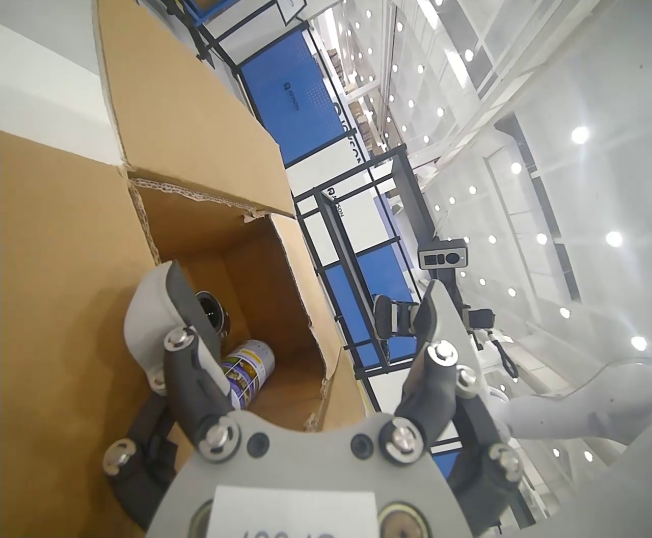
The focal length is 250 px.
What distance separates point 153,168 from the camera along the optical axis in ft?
0.435

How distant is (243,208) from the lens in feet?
0.805

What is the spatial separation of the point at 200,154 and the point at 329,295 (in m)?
3.225

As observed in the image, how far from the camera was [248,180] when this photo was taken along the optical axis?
25.7 centimetres

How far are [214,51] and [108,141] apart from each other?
3.540 metres

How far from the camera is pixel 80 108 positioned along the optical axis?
0.268m

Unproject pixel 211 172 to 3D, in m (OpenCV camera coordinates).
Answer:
(-0.078, -0.079, 0.188)

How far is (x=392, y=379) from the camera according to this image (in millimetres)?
3288

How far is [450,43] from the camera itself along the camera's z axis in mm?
3920

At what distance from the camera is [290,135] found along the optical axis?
123.33 inches

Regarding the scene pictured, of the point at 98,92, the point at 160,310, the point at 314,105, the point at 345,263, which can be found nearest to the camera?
the point at 160,310

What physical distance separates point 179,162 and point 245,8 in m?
3.638

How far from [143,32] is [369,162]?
838mm

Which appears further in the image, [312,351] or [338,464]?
[312,351]

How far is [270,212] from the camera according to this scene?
310mm

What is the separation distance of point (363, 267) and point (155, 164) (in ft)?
10.269

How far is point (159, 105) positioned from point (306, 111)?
136.74 inches

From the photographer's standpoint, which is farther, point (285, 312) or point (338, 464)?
point (285, 312)

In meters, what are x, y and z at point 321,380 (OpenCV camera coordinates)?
(0.013, 0.141, 0.321)

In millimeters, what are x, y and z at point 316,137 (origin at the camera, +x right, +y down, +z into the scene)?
(55, -1724, 3066)

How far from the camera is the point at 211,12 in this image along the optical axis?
7.482ft

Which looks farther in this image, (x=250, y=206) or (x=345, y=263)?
(x=345, y=263)

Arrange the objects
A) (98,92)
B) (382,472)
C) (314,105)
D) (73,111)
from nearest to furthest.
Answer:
(382,472) < (73,111) < (98,92) < (314,105)
